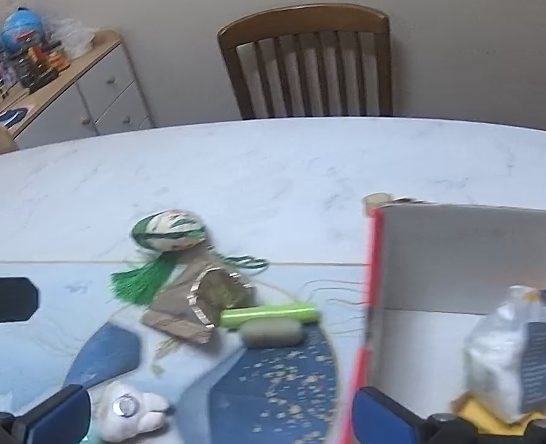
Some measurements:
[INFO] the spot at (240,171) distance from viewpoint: 59.3 centimetres.
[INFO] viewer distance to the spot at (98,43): 127.5 centimetres.
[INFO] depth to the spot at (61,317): 44.4 centimetres.
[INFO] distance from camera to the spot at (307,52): 123.5 centimetres.
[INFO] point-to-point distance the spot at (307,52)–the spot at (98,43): 62.4 centimetres.
